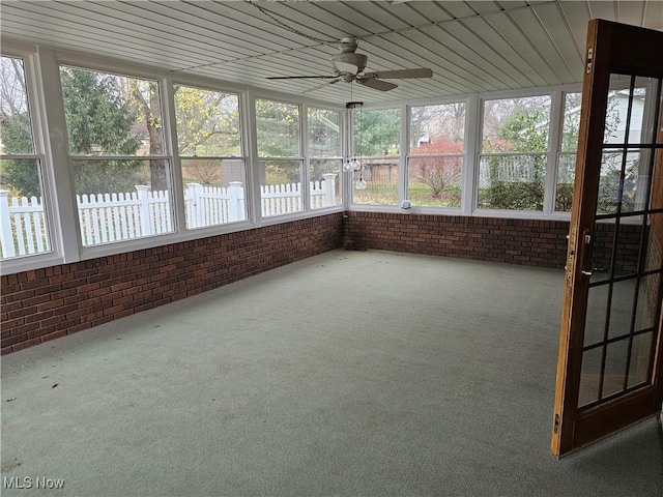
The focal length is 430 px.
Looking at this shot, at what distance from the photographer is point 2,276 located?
11.6 ft

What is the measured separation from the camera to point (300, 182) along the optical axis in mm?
6938

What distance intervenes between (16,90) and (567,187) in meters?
6.63

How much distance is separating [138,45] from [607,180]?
12.0 feet

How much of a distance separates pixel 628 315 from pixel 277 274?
4385 mm

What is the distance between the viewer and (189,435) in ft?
8.02

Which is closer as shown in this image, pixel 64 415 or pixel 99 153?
pixel 64 415

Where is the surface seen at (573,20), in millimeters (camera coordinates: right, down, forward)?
(1770, -1672, 3111)

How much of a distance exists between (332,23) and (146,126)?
2.53 metres

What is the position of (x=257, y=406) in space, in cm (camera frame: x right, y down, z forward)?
(-48, 102, 274)

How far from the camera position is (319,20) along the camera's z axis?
3.00m

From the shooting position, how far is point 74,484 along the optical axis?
209 cm

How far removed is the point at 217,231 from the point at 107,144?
1.63 metres

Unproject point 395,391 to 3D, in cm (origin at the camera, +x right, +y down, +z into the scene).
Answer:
(43, 98, 290)

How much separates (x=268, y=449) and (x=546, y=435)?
5.14ft

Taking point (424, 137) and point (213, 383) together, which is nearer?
point (213, 383)

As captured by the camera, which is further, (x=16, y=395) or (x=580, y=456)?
(x=16, y=395)

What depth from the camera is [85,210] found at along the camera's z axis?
4.16m

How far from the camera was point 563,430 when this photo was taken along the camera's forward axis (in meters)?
2.21

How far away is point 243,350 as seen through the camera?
3564 mm

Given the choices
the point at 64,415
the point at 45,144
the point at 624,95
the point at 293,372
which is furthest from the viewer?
the point at 45,144

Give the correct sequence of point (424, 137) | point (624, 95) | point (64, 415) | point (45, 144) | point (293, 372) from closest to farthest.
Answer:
point (624, 95) → point (64, 415) → point (293, 372) → point (45, 144) → point (424, 137)

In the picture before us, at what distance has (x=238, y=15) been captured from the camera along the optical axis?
2.88 meters
